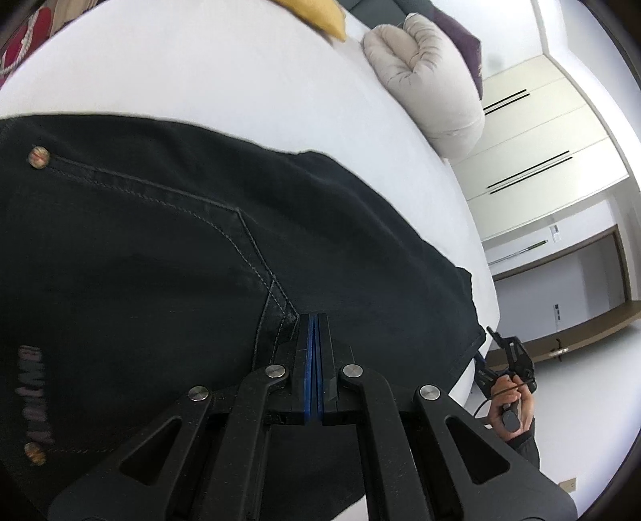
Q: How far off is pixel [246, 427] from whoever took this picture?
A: About 51 millimeters
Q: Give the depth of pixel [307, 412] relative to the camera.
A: About 65 millimeters
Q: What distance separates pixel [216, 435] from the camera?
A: About 60 millimeters
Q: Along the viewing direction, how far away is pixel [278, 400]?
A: About 68 millimeters
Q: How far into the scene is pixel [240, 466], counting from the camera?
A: About 39 millimeters
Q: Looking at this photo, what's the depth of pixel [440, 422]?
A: About 52 millimeters
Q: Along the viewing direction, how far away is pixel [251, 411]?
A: About 58 millimeters
